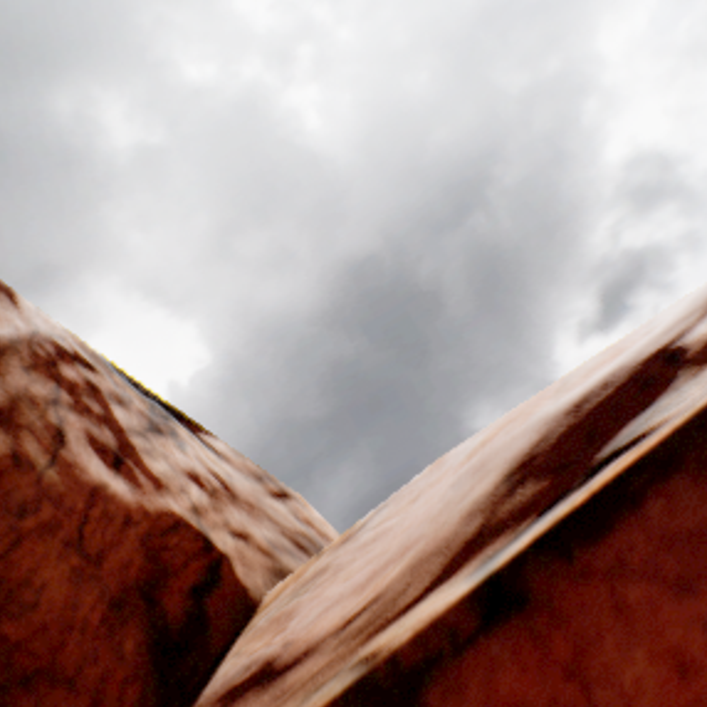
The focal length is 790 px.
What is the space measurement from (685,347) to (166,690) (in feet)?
15.0

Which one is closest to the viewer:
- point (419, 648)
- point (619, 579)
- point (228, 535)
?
point (619, 579)

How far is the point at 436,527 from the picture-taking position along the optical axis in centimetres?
567

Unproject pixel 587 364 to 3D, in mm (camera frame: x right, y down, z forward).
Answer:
(1857, 75, 6440)

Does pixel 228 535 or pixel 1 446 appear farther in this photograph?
pixel 228 535

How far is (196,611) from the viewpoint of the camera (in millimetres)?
6857

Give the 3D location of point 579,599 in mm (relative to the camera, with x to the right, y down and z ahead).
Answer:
(960, 1045, 3513)

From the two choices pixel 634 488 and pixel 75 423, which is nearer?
pixel 634 488

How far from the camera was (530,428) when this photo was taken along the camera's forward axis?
5.91 m

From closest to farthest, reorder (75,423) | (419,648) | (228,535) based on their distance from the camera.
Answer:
1. (419,648)
2. (75,423)
3. (228,535)

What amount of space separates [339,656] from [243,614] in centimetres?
256

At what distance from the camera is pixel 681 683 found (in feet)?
10.3

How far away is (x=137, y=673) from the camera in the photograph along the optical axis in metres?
6.19

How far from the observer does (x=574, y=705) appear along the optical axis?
3283mm

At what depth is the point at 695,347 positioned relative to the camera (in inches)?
180

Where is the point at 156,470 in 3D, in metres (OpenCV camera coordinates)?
(-1.99, 1.17, 7.97)

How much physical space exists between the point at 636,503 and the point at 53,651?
14.3ft

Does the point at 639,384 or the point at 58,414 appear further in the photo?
the point at 58,414

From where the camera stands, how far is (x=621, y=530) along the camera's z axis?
3.58m

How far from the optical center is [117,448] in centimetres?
776

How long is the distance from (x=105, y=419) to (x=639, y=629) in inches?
234

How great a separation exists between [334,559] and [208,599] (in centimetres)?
116

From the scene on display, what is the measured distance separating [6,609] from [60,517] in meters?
0.93
